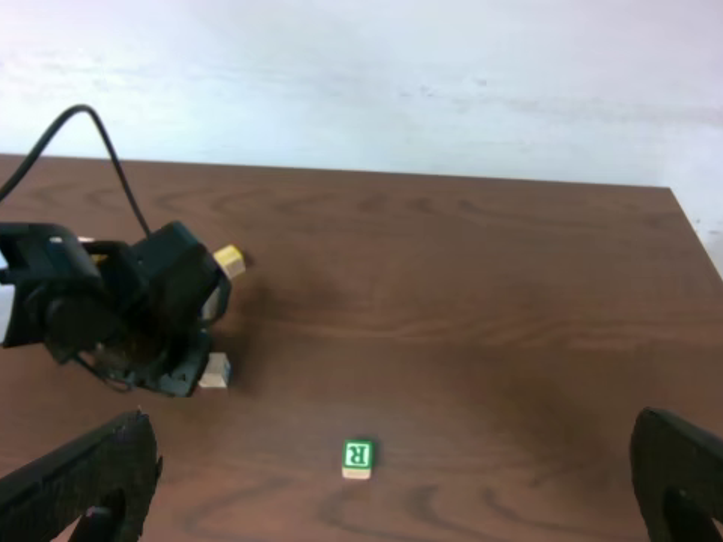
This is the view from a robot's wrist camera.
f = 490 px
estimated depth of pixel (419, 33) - 70.0 cm
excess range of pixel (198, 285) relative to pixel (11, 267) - 9.7 cm
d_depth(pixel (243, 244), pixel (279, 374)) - 14.0 cm
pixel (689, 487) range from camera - 7.3 cm
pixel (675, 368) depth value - 61.2 cm
